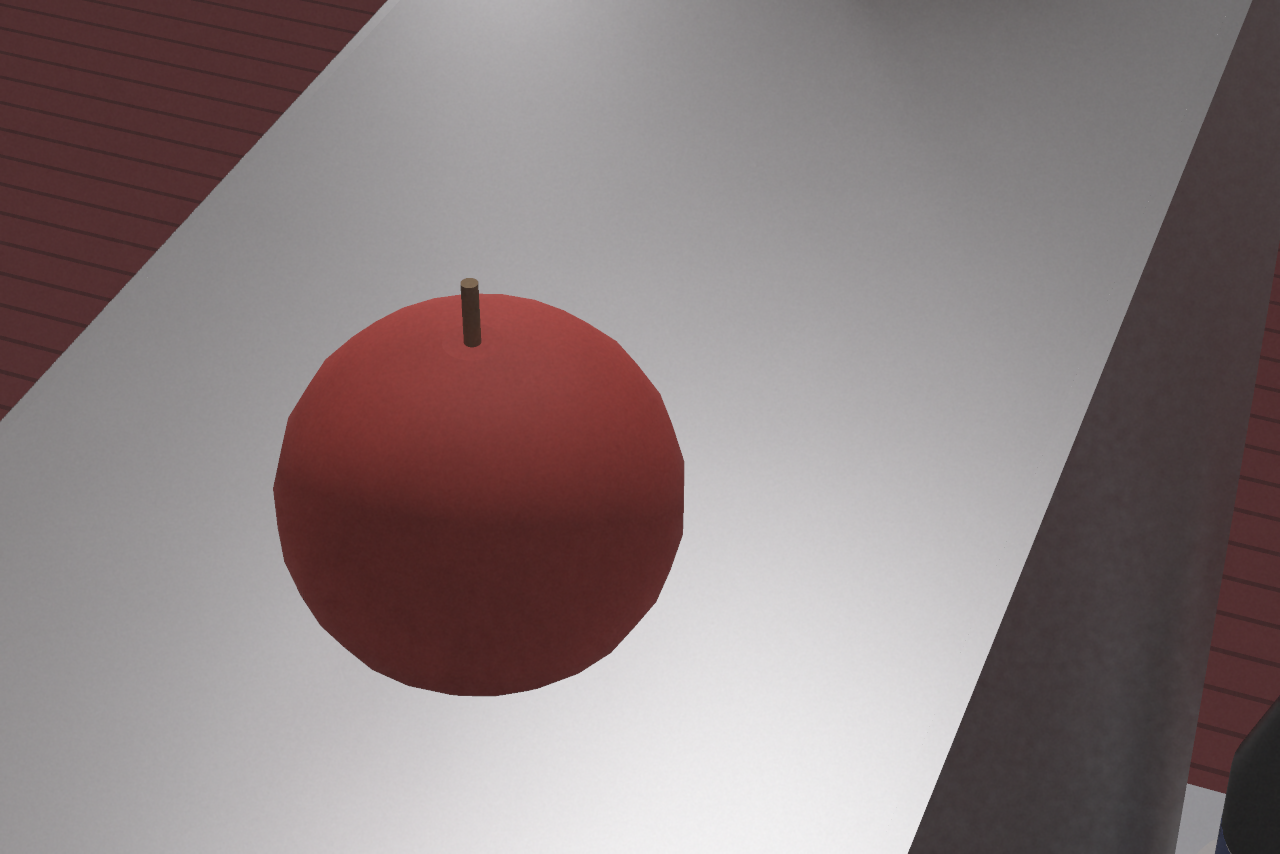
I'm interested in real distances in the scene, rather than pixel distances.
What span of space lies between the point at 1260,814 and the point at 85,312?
6.797 feet

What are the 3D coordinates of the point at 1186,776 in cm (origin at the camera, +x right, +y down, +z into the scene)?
(18.7, 11.9, 91.4)

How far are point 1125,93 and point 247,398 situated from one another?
192 mm

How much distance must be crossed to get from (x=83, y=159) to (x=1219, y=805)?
7.102 ft

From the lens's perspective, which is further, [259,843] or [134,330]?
[134,330]

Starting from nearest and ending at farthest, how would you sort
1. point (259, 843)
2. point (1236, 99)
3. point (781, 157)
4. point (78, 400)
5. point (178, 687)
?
point (259, 843), point (178, 687), point (78, 400), point (781, 157), point (1236, 99)

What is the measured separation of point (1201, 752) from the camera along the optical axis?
222.9 cm

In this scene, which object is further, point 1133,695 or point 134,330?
point 1133,695

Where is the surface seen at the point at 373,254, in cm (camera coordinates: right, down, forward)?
(-4.9, -3.2, 49.2)

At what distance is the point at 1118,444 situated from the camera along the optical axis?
0.509 m

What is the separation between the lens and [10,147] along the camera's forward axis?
298.3 cm

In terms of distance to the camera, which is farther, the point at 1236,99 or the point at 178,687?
the point at 1236,99

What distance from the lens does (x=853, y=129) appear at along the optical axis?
52.5 cm

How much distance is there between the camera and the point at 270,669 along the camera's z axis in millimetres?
405

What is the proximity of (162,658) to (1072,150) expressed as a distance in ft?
0.695

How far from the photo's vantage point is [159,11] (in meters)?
3.223

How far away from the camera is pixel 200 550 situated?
1.399 ft

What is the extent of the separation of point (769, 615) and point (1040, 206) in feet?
0.416

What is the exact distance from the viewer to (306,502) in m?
0.374

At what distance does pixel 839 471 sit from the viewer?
441 mm

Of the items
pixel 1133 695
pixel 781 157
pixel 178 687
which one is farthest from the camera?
pixel 1133 695

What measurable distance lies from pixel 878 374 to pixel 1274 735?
0.398 meters

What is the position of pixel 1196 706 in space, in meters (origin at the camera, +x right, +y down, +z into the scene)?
(0.184, 0.092, 0.885)
